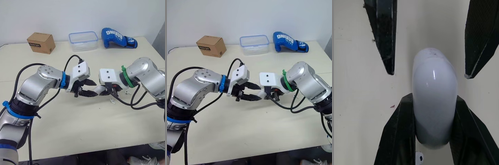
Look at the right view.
Please determine how far apart the glossy earbud case at (434,99) and pixel (485,140) are. [centimetres] A rough figure will do.
3 centimetres.
distance from pixel (419,123) to pixel (457,106), in centimetres? A rough figure will do.
2 centimetres.
Let me know the depth of the glossy earbud case at (434,99).
[A] 6 centimetres
[B] 3 centimetres
[A] 6 centimetres
